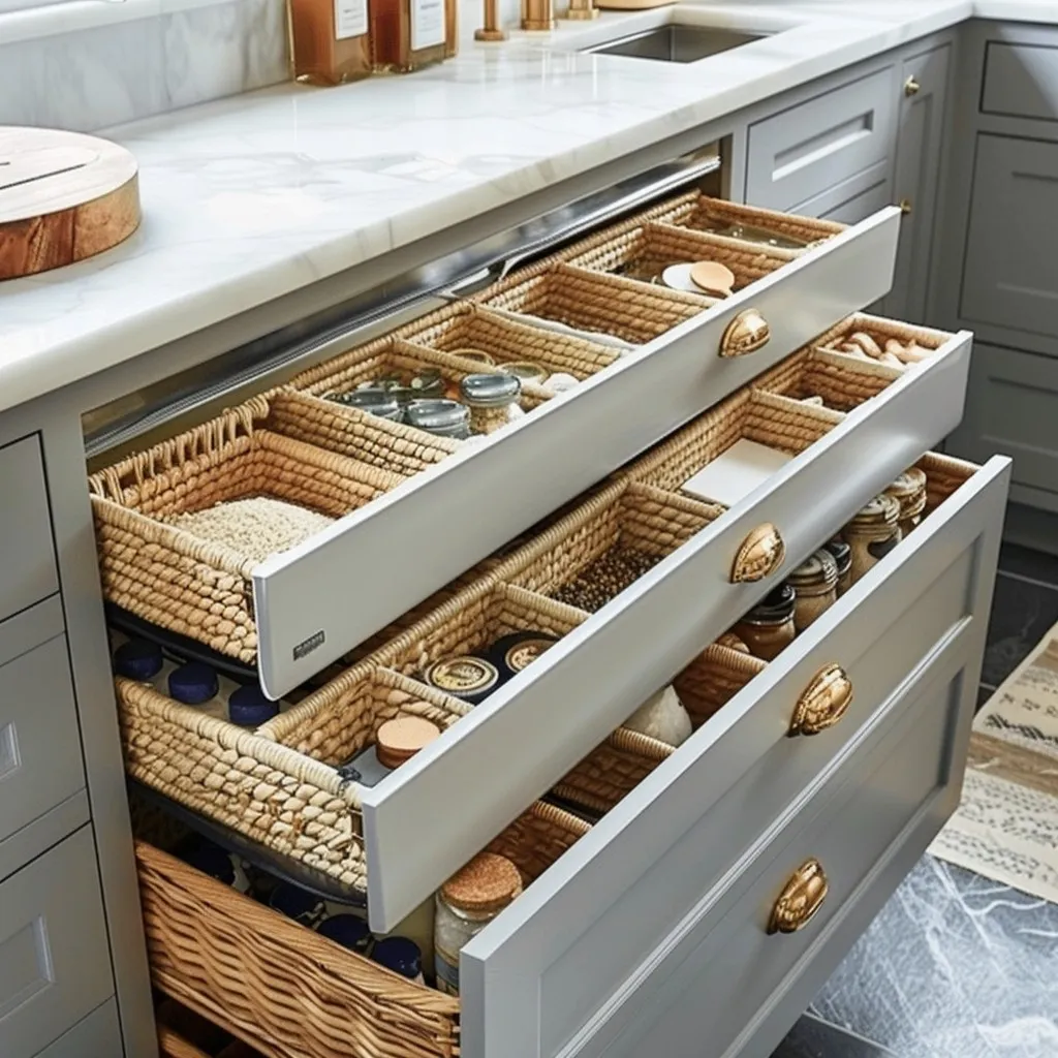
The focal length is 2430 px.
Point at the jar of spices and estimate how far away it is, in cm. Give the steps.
Location: (470, 910)
Endpoints: (437, 987), (499, 856)
Apparent size = √((499 - 437)² + (987 - 856)²) = 145 px
Physical size ≈ 13.6 cm
Distance from the camera = focal length × physical size / apparent size = 2430 × 13.6 / 145 = 227.9 cm
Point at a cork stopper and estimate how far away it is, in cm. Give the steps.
Location: (484, 884)
Endpoints: (441, 898), (518, 873)
Apparent size = √((518 - 441)² + (898 - 873)²) = 81 px
Physical size ≈ 7.5 cm
Distance from the camera = focal length × physical size / apparent size = 2430 × 7.5 / 81 = 225.0 cm
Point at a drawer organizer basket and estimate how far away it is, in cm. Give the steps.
Location: (201, 484)
Endpoints: (103, 589), (321, 449)
Apparent size = √((321 - 103)² + (589 - 449)²) = 259 px
Physical size ≈ 24.4 cm
Distance from the camera = focal length × physical size / apparent size = 2430 × 24.4 / 259 = 228.9 cm
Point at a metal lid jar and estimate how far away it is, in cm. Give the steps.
Location: (873, 533)
Endpoints: (852, 583), (890, 496)
Apparent size = √((890 - 852)² + (583 - 496)²) = 95 px
Physical size ≈ 11.3 cm
Distance from the camera = focal length × physical size / apparent size = 2430 × 11.3 / 95 = 289.0 cm
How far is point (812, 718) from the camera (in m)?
2.48
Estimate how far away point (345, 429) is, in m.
2.38
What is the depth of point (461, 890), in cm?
226.0
